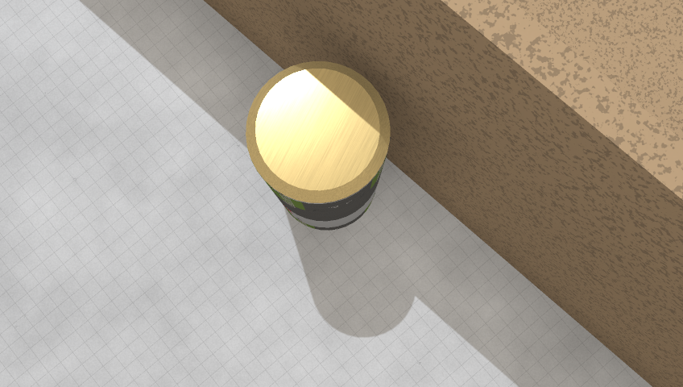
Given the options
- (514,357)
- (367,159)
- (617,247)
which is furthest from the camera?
(514,357)

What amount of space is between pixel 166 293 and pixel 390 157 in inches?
5.53

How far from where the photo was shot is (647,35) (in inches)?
15.66

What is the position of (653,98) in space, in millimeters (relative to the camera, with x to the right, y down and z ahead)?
(171, -52, 393)

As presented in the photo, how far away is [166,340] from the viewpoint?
0.381 metres

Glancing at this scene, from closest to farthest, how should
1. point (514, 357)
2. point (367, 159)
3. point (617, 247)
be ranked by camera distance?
1. point (617, 247)
2. point (367, 159)
3. point (514, 357)

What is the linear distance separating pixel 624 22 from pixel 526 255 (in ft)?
0.510

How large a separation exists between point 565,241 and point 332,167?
0.304ft

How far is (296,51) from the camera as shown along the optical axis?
338 mm

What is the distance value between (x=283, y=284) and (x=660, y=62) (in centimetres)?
24.0

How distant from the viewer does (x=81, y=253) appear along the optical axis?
1.270ft

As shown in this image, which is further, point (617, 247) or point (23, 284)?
point (23, 284)

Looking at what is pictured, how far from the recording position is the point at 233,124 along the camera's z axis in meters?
0.396

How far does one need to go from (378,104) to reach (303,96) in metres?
0.027

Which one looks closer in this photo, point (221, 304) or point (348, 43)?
point (348, 43)

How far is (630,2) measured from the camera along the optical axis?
400 mm

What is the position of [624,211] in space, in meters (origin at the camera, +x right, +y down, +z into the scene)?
(0.079, 0.005, 0.201)

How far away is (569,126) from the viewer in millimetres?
181

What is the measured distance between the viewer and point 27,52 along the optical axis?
15.82 inches

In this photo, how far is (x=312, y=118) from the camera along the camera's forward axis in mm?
259

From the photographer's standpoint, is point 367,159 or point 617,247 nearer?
point 617,247

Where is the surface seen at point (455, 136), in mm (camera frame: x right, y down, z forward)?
(42, -21, 262)

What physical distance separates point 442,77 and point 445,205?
0.168 m
